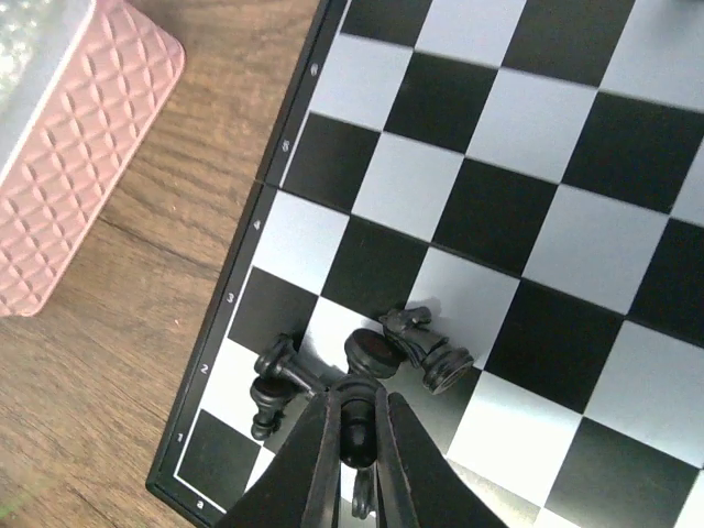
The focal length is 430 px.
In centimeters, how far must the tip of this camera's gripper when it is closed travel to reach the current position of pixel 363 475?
5.9

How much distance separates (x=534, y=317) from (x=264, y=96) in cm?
14.7

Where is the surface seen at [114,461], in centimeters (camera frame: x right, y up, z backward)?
(-11.7, -9.8, -21.1)

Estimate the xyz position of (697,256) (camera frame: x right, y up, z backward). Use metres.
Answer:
(0.100, 0.002, -0.123)

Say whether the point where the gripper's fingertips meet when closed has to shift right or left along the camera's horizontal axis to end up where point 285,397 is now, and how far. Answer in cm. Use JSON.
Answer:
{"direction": "left", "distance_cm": 2.5}

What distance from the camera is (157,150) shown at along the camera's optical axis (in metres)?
0.213

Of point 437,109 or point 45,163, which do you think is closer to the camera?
point 437,109

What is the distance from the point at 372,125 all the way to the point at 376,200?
0.093 ft

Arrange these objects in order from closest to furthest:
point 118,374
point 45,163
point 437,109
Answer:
point 437,109, point 45,163, point 118,374

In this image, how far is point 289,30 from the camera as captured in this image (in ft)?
0.630

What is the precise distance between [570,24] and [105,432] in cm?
26.5

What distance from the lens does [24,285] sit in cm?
21.6

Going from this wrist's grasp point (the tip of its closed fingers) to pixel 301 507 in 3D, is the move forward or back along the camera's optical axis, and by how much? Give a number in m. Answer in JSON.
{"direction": "back", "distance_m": 0.042}

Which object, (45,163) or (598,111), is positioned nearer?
(598,111)

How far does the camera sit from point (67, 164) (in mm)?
193

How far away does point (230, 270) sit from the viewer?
0.574ft

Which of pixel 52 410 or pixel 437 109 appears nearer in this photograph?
pixel 437 109

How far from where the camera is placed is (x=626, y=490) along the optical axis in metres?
0.125

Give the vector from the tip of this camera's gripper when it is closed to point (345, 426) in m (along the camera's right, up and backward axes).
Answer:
(-0.002, 0.002, 0.009)

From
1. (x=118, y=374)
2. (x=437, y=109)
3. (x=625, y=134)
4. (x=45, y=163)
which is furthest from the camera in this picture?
(x=118, y=374)

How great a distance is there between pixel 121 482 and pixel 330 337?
0.465ft

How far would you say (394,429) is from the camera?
74mm

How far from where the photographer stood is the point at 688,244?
0.124 meters

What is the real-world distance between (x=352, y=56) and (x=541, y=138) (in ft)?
0.250

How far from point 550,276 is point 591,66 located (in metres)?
0.068

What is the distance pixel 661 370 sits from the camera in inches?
4.88

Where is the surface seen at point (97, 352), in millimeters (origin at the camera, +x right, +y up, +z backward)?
(-130, -46, -219)
